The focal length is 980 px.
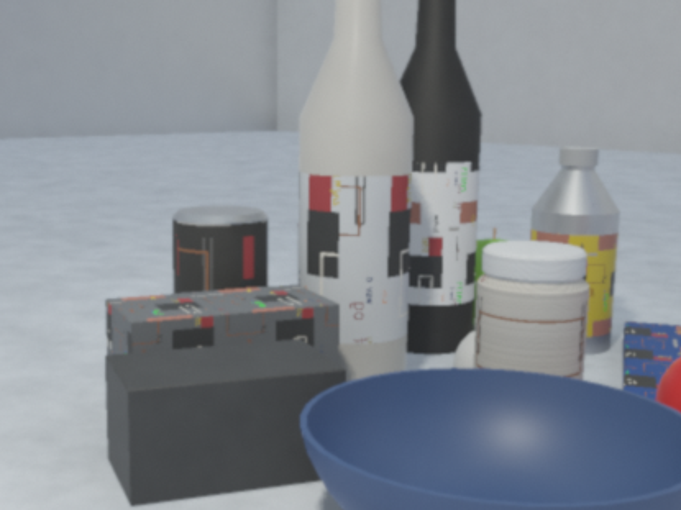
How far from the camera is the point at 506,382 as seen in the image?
0.533 metres

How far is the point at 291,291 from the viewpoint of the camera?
0.635 m

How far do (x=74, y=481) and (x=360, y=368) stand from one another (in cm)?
21.3

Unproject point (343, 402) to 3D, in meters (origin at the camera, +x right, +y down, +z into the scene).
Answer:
(0.002, 0.075, 0.498)

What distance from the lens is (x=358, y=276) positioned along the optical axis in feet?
2.103

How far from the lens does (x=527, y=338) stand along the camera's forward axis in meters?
0.536

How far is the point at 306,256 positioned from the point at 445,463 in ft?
0.638

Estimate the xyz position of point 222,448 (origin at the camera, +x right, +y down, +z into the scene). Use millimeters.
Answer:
(-60, 98, 495)

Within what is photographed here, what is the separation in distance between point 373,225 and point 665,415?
0.755ft

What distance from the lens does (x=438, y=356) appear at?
772mm

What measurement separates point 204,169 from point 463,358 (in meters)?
1.924

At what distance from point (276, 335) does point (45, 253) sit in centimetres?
71.0

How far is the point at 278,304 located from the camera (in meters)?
0.596

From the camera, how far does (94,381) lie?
687 millimetres

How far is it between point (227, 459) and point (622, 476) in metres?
0.194

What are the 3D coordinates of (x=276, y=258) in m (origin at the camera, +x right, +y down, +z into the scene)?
(-0.079, 0.004, 1.205)

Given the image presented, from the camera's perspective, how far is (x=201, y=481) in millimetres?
493

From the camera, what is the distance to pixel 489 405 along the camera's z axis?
53.1cm
